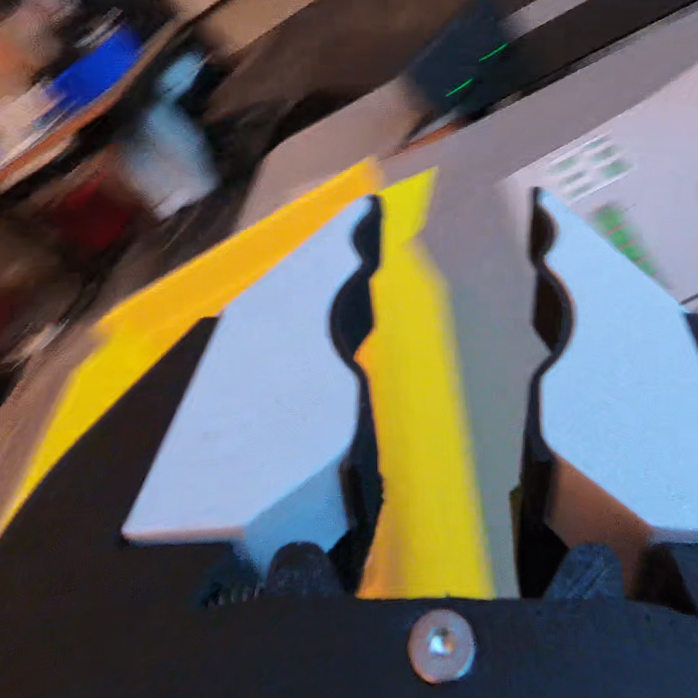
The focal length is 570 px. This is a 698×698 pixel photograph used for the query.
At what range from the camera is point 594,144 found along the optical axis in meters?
0.349

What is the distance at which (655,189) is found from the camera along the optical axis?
296mm

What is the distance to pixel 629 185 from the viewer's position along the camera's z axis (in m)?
0.311

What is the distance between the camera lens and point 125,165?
3530mm

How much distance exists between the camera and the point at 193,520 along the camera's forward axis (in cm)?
7.3

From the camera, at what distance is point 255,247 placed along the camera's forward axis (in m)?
0.364

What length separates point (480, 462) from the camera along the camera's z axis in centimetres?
28.7
